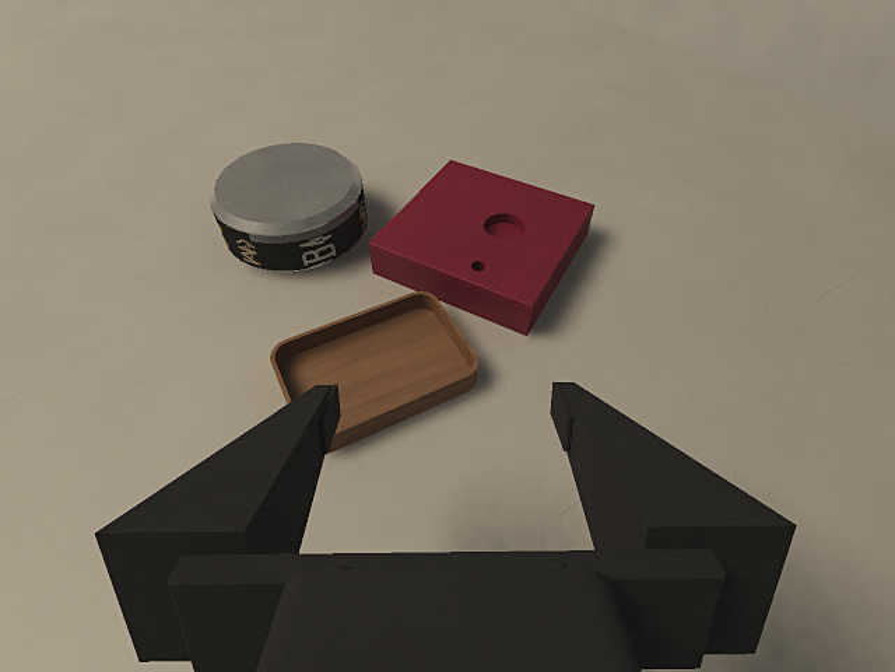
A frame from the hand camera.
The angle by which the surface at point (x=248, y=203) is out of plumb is 90 deg.
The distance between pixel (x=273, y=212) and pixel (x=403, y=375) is 0.113 m.
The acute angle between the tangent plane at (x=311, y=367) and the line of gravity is 90 deg.
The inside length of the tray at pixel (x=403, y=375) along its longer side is 0.082 m.
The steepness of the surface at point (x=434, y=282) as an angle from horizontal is 90 deg.
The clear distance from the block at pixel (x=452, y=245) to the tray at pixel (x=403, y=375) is 0.008 m.
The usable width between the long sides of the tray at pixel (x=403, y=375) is 0.055 m.
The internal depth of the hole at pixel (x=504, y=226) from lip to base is 0.007 m.
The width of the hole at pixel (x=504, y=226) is 0.023 m.
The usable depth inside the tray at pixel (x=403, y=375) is 0.011 m.
